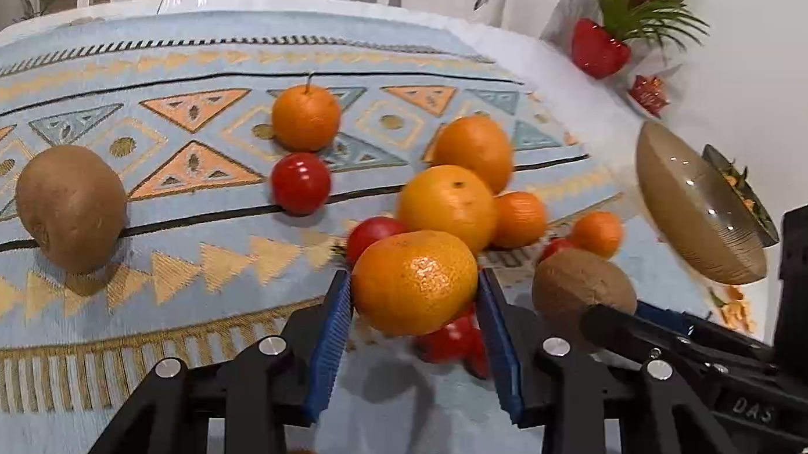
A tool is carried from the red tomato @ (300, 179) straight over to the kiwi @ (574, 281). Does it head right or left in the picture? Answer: Right.
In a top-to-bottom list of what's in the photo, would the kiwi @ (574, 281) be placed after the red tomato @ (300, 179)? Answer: Yes.
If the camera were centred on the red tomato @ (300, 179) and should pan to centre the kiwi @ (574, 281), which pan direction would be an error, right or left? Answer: Left.
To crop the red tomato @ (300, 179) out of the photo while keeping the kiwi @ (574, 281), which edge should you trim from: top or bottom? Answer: Top.
